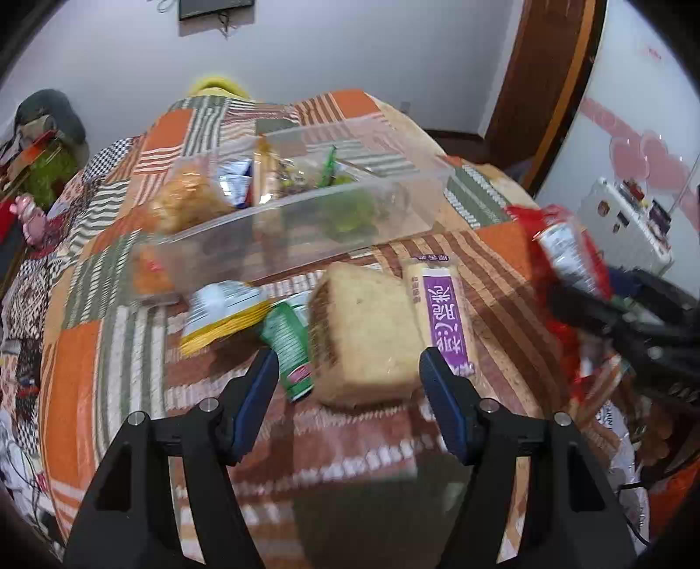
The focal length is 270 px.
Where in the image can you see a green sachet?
[288, 345]

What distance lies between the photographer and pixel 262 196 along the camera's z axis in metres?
0.205

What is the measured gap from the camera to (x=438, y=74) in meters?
1.420

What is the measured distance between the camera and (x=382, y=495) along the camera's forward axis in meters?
0.107

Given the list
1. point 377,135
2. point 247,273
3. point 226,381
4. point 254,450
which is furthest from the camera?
point 377,135

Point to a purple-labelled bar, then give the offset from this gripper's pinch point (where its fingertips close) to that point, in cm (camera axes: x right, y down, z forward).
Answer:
(442, 315), offset (6.0, -1.4, 3.9)

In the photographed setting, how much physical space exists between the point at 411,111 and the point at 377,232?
6.260 feet

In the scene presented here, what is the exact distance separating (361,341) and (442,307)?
0.071 m

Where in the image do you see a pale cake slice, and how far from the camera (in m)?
(363, 332), 0.135 m

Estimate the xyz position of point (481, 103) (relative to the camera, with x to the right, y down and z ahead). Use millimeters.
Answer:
(1107, -1523, 1705)

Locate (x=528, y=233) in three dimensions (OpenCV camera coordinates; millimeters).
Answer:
(87, -25, 110)

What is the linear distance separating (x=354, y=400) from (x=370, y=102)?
0.743m

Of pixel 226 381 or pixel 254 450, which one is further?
pixel 226 381

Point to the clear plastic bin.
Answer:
(306, 236)

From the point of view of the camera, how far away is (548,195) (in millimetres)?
1026

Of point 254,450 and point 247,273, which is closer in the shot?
point 254,450

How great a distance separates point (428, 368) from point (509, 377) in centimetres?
9.5

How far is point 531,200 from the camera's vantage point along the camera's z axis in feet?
1.175

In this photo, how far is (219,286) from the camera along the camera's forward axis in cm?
15.6

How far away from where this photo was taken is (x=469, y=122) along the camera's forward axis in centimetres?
185.7

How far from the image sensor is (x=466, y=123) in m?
1.863
